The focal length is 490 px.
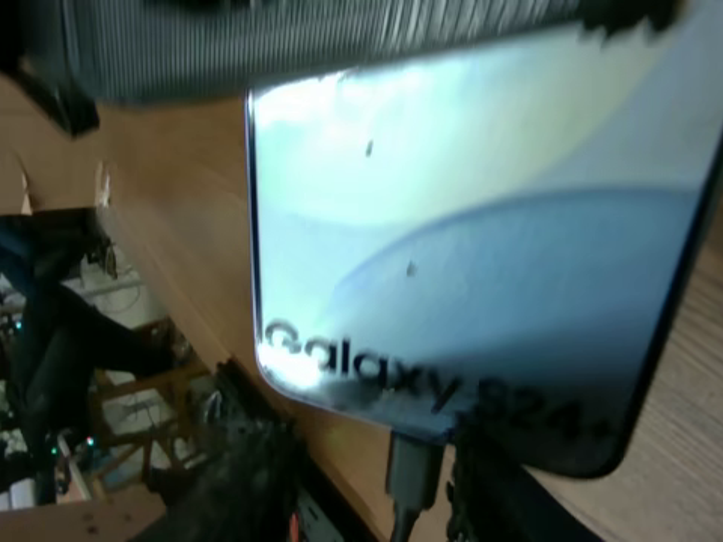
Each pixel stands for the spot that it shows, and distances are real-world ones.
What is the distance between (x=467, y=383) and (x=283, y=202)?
1.86 inches

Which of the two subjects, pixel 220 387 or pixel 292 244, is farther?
pixel 220 387

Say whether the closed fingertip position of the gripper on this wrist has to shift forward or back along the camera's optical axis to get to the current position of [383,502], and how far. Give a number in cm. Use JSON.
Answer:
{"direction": "forward", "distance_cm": 32.9}

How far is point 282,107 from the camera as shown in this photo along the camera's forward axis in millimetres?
83

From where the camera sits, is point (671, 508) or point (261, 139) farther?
point (671, 508)

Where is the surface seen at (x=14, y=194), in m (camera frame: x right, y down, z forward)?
(-0.479, -0.105, 0.685)

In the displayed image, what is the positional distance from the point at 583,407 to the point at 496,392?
1.5 cm

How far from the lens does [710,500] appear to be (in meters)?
0.234

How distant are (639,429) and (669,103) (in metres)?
0.242

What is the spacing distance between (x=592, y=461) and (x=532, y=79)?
2.60 inches

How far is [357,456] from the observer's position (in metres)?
0.440

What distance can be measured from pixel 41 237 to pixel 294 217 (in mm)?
3061

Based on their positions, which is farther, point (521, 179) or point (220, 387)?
point (220, 387)

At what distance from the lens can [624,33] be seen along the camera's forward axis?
0.061 m

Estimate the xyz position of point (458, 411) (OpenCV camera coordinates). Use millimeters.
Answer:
(19, 27, 92)

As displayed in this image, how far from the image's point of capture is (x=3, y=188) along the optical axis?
0.672 m

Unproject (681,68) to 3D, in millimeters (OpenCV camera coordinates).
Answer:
(42, -26, 62)

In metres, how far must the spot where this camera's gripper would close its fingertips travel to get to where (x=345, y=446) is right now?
0.378

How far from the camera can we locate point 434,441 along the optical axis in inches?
3.84

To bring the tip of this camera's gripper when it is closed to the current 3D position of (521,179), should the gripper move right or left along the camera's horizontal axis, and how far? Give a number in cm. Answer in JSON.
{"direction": "right", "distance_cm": 2.1}

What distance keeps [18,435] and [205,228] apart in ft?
4.578

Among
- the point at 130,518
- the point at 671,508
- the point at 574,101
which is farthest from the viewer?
the point at 130,518

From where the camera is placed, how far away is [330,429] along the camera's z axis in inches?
18.27

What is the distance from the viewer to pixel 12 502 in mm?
1414

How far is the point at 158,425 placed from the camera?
6.837 ft

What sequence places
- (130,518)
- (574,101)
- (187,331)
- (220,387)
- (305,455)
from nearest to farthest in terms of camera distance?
(574,101), (130,518), (305,455), (220,387), (187,331)

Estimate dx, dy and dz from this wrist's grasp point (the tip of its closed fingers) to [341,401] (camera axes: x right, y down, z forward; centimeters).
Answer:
(-0.7, -0.7, 0.8)
